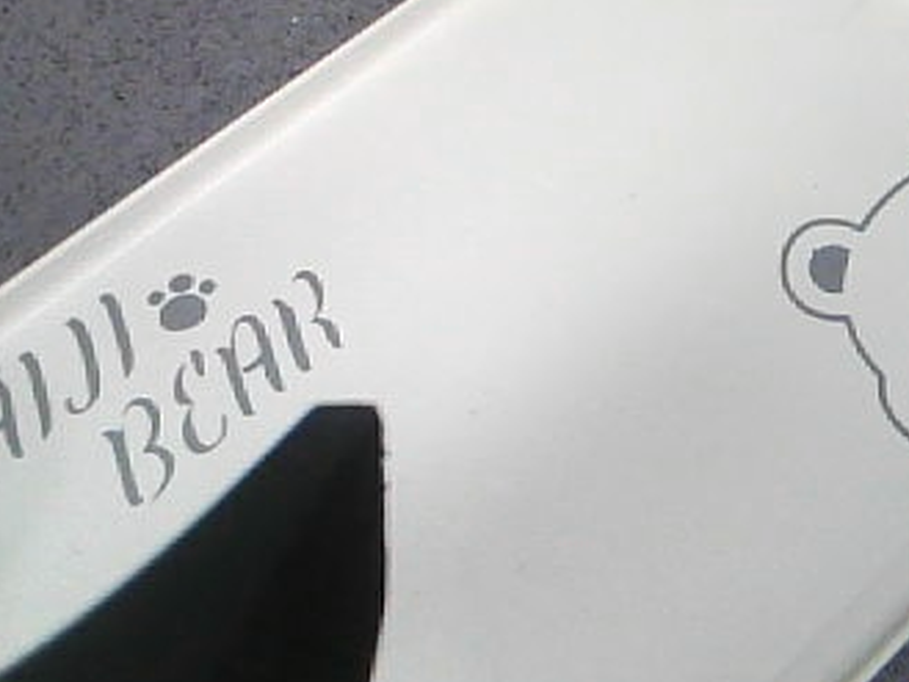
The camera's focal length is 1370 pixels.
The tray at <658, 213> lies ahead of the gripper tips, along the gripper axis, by 30 centimetres.
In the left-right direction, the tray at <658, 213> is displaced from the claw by 1 centimetre to the right.
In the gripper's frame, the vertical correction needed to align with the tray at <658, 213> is 12 centimetres down.
